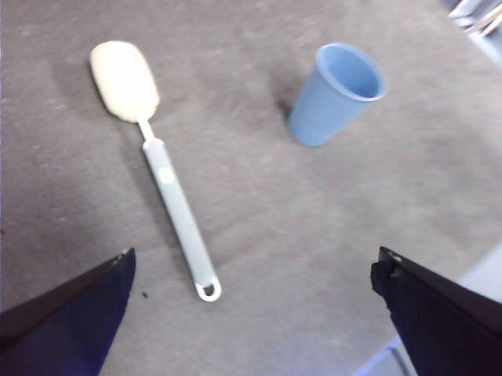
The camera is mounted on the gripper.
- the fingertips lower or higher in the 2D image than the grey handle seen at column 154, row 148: lower
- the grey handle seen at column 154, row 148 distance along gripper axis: 23 cm
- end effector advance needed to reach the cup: 33 cm
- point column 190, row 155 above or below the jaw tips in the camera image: above
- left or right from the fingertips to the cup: right
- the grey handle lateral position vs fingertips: left 10 cm
